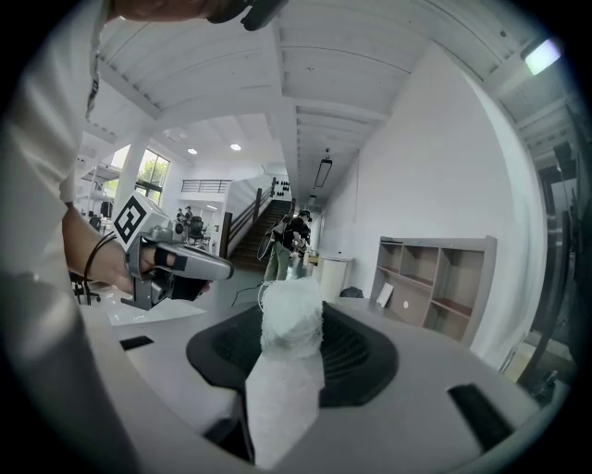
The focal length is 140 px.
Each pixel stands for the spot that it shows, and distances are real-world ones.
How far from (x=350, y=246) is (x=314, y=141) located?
1988 millimetres

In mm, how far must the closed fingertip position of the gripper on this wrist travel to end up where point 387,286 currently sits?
1242

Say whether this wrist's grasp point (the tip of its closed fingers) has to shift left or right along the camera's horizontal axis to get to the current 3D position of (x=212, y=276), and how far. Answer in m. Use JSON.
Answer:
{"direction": "left", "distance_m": 0.100}

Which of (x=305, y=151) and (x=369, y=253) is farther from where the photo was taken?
(x=305, y=151)

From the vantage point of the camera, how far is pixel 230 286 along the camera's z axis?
210.7 cm

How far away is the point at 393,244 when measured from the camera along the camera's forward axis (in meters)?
1.027

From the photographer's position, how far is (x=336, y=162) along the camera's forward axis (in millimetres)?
2841

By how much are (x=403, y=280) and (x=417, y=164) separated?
0.871 metres

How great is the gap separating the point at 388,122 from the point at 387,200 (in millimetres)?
914

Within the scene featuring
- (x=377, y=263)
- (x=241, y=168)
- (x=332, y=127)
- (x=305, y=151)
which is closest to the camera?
(x=377, y=263)

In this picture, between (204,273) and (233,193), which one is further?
(233,193)

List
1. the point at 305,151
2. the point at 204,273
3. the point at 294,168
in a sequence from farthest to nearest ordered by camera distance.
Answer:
1. the point at 294,168
2. the point at 305,151
3. the point at 204,273

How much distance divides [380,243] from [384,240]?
0.056 meters

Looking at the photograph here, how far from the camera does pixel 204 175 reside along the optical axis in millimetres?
6716

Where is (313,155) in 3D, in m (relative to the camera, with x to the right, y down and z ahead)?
(0.337, -1.731, 2.713)

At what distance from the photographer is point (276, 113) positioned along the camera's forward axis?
5.285ft

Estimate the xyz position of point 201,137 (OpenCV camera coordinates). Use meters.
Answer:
(-4.320, -4.439, 4.737)

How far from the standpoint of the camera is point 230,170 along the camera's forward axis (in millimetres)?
6711

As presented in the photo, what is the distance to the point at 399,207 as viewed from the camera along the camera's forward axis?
102.1cm

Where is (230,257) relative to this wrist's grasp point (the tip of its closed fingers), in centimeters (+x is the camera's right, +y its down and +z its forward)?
(-185.0, 55.2, 353.6)

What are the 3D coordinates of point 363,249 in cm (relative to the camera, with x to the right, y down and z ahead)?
(83.6, 16.7, 164.3)

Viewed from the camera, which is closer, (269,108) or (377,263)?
(377,263)

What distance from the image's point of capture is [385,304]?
96.0 cm

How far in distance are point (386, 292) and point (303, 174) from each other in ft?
11.474

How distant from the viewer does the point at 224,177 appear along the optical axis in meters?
6.719

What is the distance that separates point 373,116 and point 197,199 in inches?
334.48

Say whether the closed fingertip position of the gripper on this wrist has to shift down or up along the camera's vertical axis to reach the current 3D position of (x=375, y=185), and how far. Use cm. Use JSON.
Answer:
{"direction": "up", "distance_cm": 66.3}
